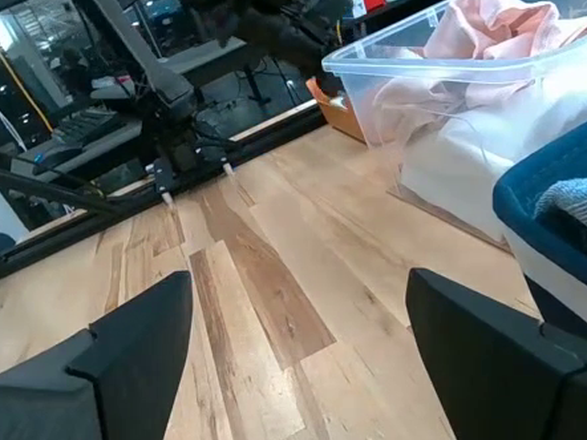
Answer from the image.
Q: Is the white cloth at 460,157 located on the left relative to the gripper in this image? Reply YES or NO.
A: NO.
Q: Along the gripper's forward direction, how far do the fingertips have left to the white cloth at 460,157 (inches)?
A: 8.2 inches ahead.
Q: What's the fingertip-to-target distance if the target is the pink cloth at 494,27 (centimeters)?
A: Something like 33.7 centimeters.
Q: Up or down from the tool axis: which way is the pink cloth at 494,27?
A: You'd move up.
